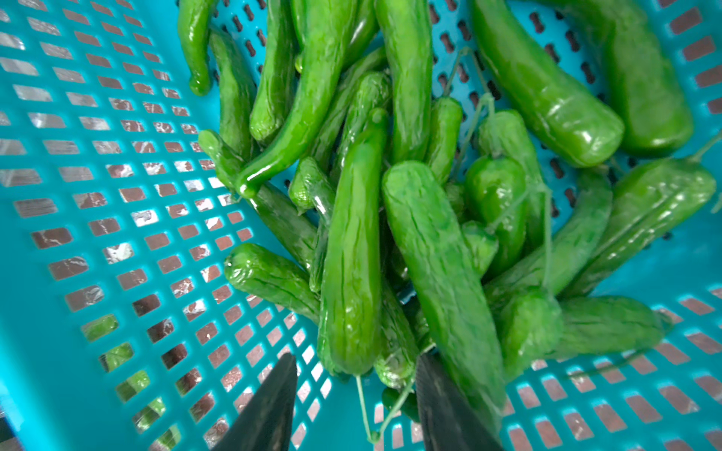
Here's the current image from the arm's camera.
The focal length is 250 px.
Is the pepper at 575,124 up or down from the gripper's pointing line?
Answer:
Move up.
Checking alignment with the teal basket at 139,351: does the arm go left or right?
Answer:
From what I can see, left.
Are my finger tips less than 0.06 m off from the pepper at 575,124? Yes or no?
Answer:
no
